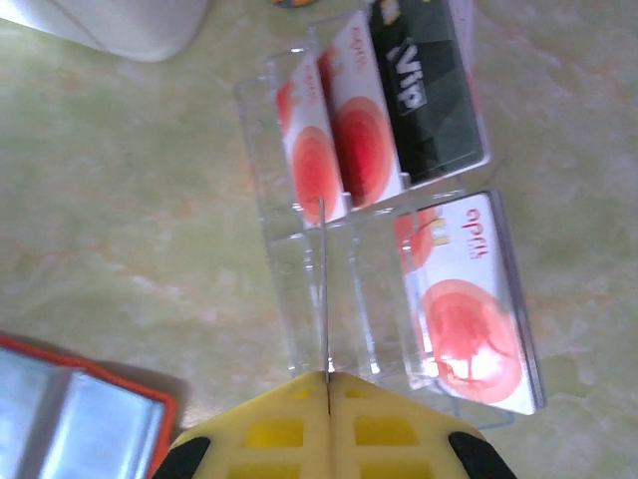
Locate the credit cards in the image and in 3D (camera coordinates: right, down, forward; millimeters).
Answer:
(364, 150), at (21, -44, 188)

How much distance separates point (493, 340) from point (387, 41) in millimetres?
140

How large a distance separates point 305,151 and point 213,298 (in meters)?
0.120

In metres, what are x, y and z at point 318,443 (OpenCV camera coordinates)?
(-0.001, 0.032, 0.061)

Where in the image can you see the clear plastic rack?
(287, 334)

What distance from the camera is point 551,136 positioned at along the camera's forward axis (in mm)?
261

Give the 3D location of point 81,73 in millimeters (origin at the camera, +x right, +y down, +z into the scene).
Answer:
(-171, -118, 272)

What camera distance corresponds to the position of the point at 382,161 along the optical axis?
0.587 feet

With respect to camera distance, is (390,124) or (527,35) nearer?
(390,124)

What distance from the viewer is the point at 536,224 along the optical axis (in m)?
0.259

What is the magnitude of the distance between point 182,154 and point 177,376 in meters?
0.152

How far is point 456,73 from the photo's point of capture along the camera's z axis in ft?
0.498

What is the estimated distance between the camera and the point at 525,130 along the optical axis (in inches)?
10.30

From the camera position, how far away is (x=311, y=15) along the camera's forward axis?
269mm

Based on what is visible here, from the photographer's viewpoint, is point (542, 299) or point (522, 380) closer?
point (522, 380)

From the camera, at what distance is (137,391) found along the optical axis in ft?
0.821

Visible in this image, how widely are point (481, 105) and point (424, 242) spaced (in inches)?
5.51

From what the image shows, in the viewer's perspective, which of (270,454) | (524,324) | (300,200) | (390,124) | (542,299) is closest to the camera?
(270,454)

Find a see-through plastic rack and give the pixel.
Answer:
[290, 300]

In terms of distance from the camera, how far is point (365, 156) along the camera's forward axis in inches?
7.42
